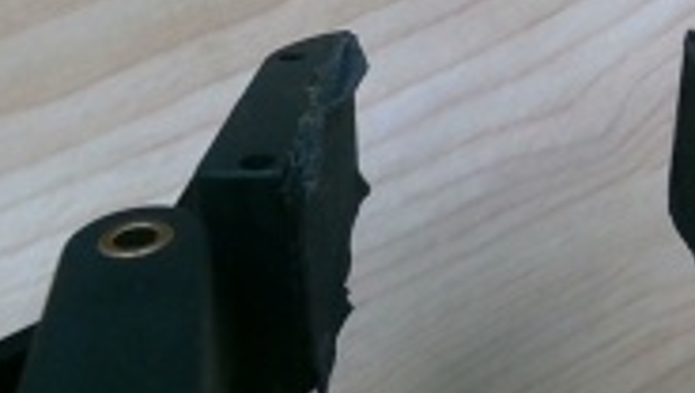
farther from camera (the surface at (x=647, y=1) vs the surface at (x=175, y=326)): the surface at (x=647, y=1)
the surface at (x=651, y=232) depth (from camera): 141 mm
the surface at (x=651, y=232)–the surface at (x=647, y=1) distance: 52 mm
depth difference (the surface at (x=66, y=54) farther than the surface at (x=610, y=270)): 32 mm
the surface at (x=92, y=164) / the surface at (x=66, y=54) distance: 27 mm
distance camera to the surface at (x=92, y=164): 159 mm
